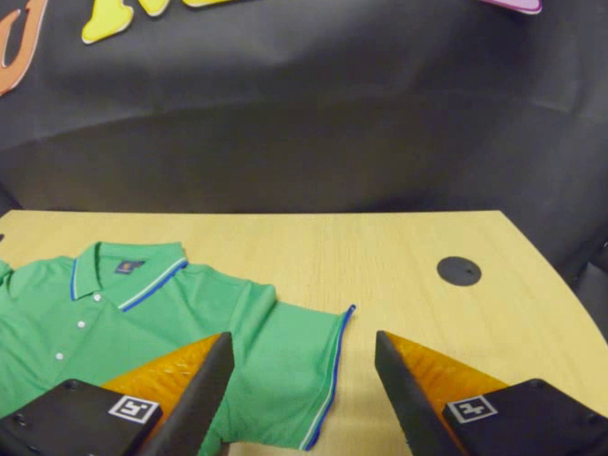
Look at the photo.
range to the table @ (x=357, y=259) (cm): 33
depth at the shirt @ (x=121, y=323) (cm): 24
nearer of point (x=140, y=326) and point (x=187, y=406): point (x=187, y=406)
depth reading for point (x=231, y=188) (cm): 42
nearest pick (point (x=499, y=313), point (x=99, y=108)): point (x=499, y=313)
